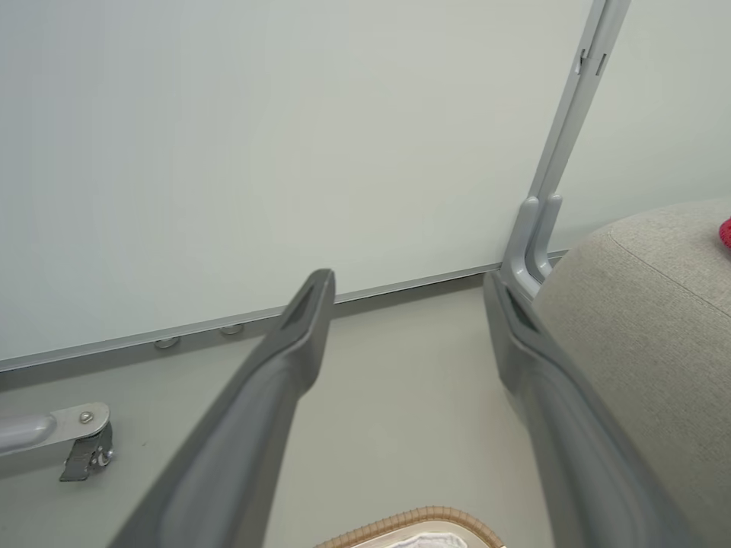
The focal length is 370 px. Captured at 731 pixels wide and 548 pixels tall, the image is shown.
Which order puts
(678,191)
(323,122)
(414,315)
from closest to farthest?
(323,122) < (414,315) < (678,191)

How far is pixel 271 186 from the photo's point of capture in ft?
1.632

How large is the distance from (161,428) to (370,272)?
38.6 cm

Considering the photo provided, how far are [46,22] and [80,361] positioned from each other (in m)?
0.488

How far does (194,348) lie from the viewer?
0.649 metres

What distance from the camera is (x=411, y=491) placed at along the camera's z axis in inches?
19.21

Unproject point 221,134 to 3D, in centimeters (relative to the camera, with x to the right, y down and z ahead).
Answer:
(-16.6, -16.3, 43.6)

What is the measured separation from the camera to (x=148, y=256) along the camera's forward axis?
49.5 centimetres

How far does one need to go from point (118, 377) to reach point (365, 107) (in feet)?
1.792

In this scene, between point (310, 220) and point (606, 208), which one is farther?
point (606, 208)

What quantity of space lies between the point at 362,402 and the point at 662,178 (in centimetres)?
89.0

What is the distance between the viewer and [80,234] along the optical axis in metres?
0.448

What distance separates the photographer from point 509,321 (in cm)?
8.4

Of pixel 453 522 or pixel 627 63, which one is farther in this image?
pixel 627 63

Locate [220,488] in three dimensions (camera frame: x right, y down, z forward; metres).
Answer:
(-0.022, 0.032, 0.058)

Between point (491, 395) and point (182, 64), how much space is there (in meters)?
0.618

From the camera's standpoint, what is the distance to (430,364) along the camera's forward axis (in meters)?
0.652

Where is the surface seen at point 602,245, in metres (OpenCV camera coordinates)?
(0.289, -0.035, 0.424)

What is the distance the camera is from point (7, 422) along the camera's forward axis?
43.3 cm

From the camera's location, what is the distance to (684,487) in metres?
0.336

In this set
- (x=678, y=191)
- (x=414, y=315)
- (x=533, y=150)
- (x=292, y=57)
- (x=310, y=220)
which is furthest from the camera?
(x=678, y=191)

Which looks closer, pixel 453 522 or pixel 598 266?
pixel 453 522

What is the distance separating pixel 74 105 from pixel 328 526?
0.536 m
